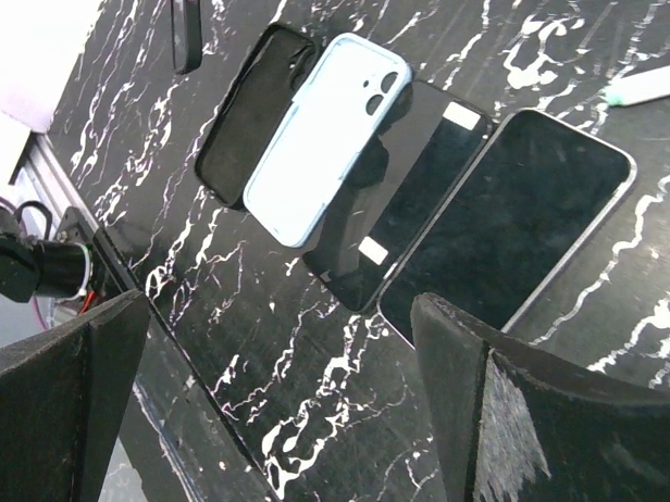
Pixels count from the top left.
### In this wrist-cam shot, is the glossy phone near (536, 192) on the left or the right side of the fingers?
right

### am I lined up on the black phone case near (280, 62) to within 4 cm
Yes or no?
no

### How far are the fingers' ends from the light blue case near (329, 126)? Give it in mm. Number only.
222

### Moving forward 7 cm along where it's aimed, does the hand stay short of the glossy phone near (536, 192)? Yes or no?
yes

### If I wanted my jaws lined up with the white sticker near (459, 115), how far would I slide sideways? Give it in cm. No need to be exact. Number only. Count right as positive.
10

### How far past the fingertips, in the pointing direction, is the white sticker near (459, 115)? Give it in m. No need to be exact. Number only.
0.16

